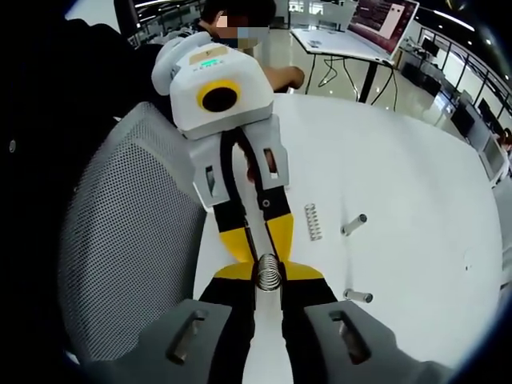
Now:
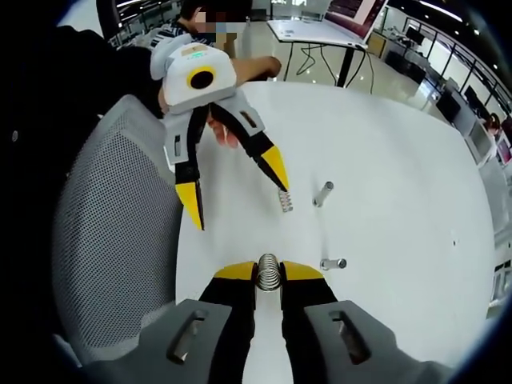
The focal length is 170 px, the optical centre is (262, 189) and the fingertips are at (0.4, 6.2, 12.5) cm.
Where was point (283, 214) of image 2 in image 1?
[311, 242]
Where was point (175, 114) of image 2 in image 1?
[193, 139]
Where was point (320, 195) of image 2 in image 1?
[350, 225]
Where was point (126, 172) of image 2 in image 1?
[142, 185]
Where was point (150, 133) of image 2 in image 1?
[169, 144]
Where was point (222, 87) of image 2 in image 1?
[247, 109]
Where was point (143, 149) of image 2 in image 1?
[161, 161]
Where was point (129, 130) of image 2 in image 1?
[145, 140]
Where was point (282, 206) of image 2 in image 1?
[310, 233]
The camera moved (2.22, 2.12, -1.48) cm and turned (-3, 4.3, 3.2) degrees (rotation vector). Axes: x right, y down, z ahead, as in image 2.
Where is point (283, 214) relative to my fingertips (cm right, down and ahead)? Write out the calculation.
Same point in image 1: (311, 242)
Lens distortion: too large to triangulate
Depth ≈ 24.1 cm
Right of the camera = (x - centre x) · depth / focal length = (283 - 262) · 24.1 / 170 = 3.0 cm
Down from the camera = (y - centre y) · depth / focal length = (214 - 189) · 24.1 / 170 = 3.5 cm
Offset = (right, down, depth) - fingertips = (3.0, 3.5, 24.1) - (0.4, 6.2, 12.5) = (2.6, -2.7, 11.6) cm
Between the fingers? no
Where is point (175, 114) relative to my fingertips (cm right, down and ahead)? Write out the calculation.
Same point in image 1: (193, 139)
Lens distortion: noticeable, but triangulation still works here
Without the rotation = (193, 139) rotated by (3, -4.3, -3.2) degrees = (173, 132)
Parallax in y = 132 - 114 = 18 px
Pixels from centre = 132 - 189 = -57 px
Depth = (focal length · move down - pixels from centre · move ahead) / parallax = (170 · 2.12 - (-57) · (-1.48)) / 18 = (360.4 - 84.36) / 18 = 276.04 / 18 = 15.3 cm
Right of the camera ≈ -9.4 cm
Down from the camera ≈ -8.2 cm
Offset = (right, down, depth) - fingertips = (-9.4, -8.2, 15.3) - (0.4, 6.2, 12.5) = (-9.8, -14.4, 2.8) cm
Between the fingers? no
